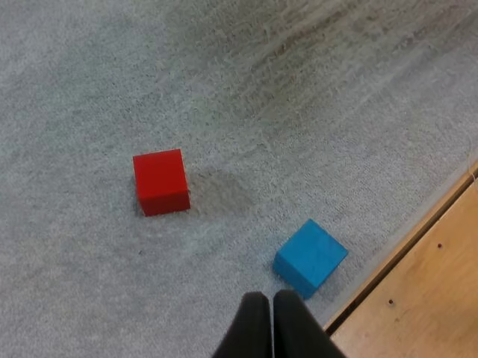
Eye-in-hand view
<question>How wide is the red cube @ (x=159, y=181) from the gripper's point of view? Answer in a sentence.</question>
<answer>The physical width of the red cube @ (x=159, y=181) comes out to 3.9 centimeters.</answer>
<question>Could you tell me how far apart the red cube @ (x=159, y=181) and the blue cube @ (x=310, y=257) really are? Answer in a sentence.</question>
<answer>A string stretched from the red cube @ (x=159, y=181) to the blue cube @ (x=310, y=257) would measure 13.2 centimeters.</answer>
<question>Could you estimate how far the red cube @ (x=159, y=181) is from the camera? Answer in a sentence.</question>
<answer>Along the camera's viewing axis, the red cube @ (x=159, y=181) is 36.3 centimeters out.</answer>
